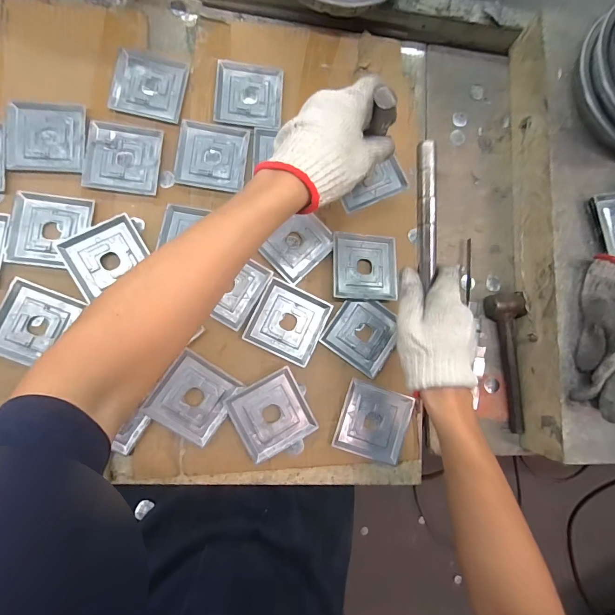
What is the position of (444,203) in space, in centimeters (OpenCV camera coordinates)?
(20.0, -15.2, 51.5)

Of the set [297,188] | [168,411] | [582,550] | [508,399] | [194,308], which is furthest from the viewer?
[582,550]

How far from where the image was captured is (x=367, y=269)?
480mm

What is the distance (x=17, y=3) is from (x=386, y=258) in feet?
1.94

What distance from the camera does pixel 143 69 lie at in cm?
47.4

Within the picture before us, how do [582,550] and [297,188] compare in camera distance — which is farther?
[582,550]

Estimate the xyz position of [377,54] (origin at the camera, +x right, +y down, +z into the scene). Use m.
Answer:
(0.103, -0.374, 0.522)

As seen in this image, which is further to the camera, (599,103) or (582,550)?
(582,550)

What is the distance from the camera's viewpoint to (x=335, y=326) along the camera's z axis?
468 mm

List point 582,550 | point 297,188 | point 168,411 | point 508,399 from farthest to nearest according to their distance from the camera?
point 582,550 > point 508,399 > point 168,411 > point 297,188

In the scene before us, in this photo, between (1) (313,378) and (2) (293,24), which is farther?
(2) (293,24)

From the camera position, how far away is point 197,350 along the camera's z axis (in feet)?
1.46

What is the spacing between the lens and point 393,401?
46.5 centimetres

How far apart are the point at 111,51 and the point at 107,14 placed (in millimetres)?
54

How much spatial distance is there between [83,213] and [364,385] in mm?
420

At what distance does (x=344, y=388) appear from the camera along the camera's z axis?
0.46 m

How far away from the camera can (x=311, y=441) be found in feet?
1.47

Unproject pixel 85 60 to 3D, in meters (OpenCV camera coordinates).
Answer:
(-0.293, -0.326, 0.465)

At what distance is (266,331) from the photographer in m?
0.46

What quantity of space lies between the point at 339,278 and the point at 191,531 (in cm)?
37.2

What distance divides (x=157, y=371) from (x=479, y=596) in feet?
1.20

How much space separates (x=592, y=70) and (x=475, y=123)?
143 millimetres

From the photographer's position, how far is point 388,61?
52.4cm
